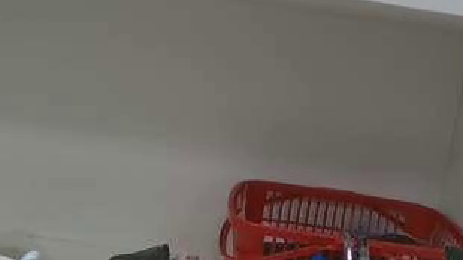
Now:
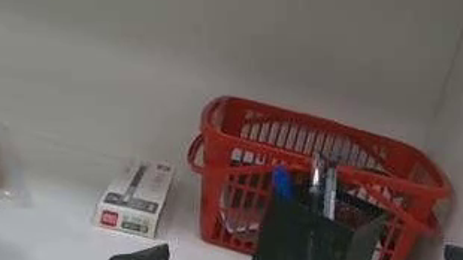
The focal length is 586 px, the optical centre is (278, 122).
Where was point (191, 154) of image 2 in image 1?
[222, 244]
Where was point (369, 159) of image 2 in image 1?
[389, 224]
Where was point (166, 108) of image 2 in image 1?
[187, 197]
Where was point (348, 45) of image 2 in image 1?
[355, 117]
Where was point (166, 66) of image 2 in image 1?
[183, 157]
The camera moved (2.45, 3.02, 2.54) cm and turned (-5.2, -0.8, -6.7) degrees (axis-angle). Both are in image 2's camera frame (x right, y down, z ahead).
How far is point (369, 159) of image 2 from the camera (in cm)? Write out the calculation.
Same point in image 1: (389, 224)
Lens distortion: small
Corrected for the turn = (389, 224) rotated by (5.2, 0.8, 6.7) degrees = (387, 183)
Shift in y = 183 - 159 = 24 px
Pixels from centre = 183 - 122 = 61 px
Depth = (focal length * move down - pixels from centre * move ahead) / shift = (586 * 3.02 - 61 * 2.54) / 24 = (1769.72 - 154.94) / 24 = 1614.78 / 24 = 67.3 cm
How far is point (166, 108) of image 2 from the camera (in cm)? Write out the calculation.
Same point in image 1: (187, 197)
Lens distortion: small
Corrected for the turn = (187, 197) rotated by (5.2, 0.8, 6.7) degrees = (191, 133)
Shift in x = 191 - 166 = 25 px
Pixels from centre = 191 - 278 = -87 px
Depth = (focal length * move right - pixels from centre * move ahead) / shift = (586 * 2.45 - (-87) * 2.54) / 25 = (1435.7 - (-220.98)) / 25 = 1656.68 / 25 = 66.3 cm
